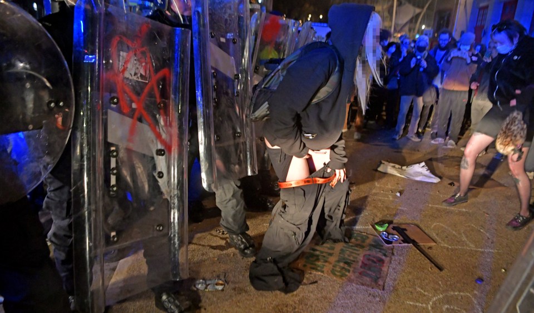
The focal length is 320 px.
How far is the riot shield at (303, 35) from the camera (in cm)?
392.8
